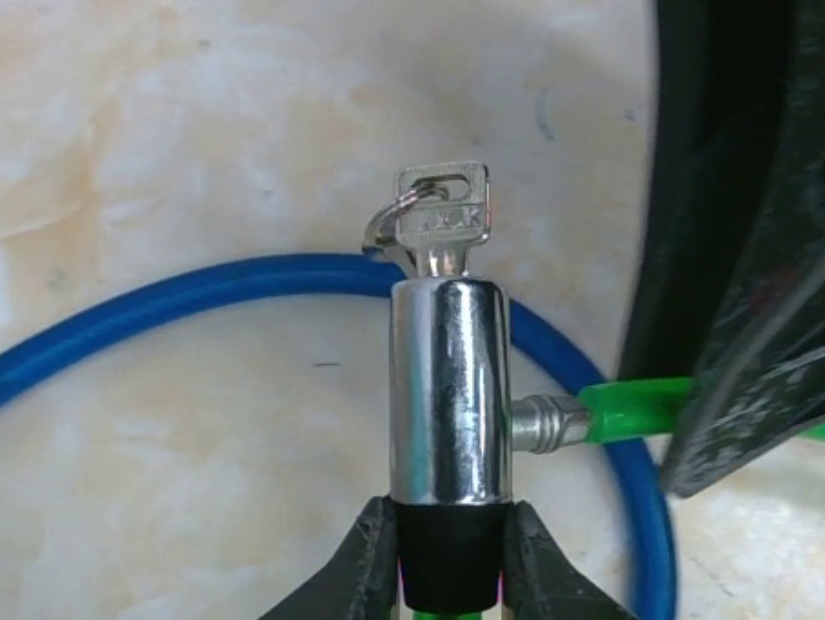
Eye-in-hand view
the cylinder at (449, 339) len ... 4 cm
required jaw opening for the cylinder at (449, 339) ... 2 cm
